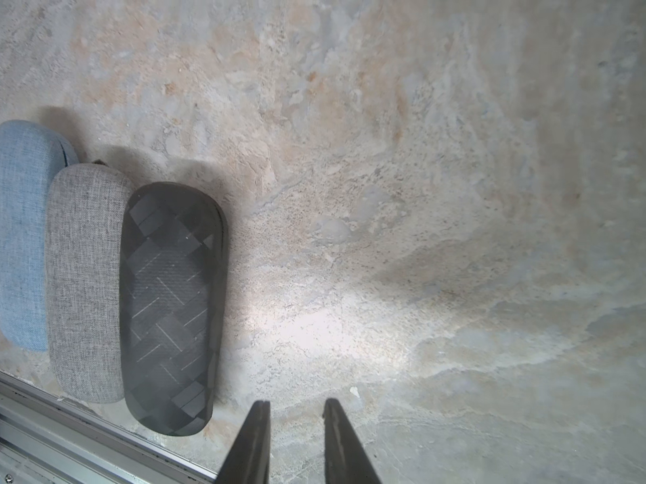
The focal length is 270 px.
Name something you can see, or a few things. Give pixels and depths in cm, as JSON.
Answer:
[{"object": "black case", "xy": [172, 306], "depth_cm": 14.7}]

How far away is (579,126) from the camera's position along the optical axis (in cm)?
13.2

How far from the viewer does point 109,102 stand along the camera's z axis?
0.606 ft

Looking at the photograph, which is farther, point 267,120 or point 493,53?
point 267,120

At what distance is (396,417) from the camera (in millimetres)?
164

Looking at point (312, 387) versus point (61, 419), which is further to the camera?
point (61, 419)

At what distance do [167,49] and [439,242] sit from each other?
0.199 metres

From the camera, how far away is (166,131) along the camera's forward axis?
0.176 metres

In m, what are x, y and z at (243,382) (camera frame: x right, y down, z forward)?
(-0.057, 0.094, 0.185)

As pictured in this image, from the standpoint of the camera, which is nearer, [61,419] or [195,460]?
[195,460]

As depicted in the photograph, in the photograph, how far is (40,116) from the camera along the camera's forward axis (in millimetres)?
201

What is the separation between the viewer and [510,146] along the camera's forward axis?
13.8 cm

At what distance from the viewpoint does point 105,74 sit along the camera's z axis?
0.183 metres

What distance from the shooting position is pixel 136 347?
156 millimetres

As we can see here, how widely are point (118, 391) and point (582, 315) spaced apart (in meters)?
0.280

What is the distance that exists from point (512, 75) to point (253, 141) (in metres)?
0.131

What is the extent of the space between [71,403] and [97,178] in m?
0.220

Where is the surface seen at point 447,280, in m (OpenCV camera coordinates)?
(0.065, 0.019, 0.150)
